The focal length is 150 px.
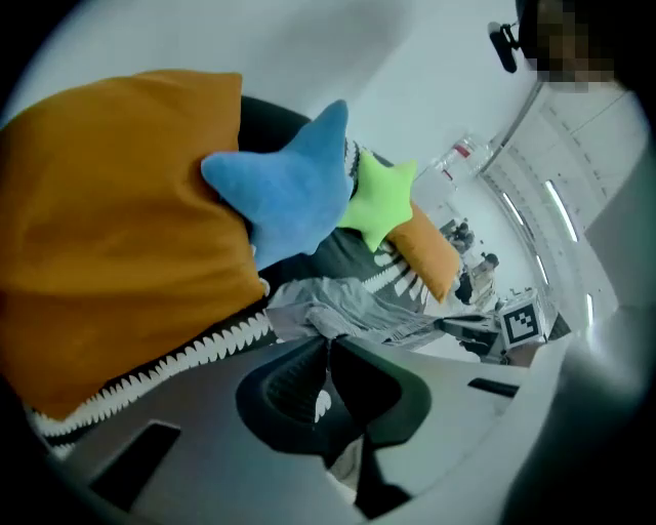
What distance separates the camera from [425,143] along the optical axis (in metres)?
0.708

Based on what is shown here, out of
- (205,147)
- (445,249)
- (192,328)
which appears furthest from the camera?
(445,249)

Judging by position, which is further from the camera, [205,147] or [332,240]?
[332,240]

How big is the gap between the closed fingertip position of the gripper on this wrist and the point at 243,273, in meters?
0.197

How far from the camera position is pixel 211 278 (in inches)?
7.70

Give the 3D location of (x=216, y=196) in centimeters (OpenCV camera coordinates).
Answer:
(-14.1, -8.3, 16.7)

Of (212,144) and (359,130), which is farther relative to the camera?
(359,130)

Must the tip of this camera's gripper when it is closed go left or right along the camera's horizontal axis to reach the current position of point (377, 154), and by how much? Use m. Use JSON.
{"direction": "right", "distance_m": 0.227}

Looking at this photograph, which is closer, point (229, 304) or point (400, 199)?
point (229, 304)

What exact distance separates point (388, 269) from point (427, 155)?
0.940m

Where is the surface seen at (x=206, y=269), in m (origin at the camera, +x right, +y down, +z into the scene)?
(-0.167, 0.012, 0.185)

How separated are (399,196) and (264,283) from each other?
54.1 cm

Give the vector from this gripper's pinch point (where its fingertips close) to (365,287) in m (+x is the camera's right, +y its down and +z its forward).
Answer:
(0.126, 0.040, 0.412)

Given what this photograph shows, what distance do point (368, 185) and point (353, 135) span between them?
0.182 m

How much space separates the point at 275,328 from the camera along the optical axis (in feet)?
1.008

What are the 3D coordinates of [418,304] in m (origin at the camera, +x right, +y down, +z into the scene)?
(0.450, 0.212, 0.679)

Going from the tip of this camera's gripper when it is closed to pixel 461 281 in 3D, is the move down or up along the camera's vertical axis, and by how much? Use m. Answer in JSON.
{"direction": "down", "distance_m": 0.302}

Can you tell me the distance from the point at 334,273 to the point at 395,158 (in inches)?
28.68

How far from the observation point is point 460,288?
216.3 centimetres

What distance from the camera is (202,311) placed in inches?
8.05

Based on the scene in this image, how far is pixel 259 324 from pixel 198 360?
0.138m

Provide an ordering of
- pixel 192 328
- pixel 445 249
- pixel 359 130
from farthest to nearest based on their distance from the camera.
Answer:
pixel 445 249
pixel 359 130
pixel 192 328

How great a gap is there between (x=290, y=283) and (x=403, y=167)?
564 millimetres

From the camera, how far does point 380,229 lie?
58.6cm

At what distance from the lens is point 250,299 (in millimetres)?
289

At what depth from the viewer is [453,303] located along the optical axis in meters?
2.244

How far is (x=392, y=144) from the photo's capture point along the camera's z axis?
58.9 cm
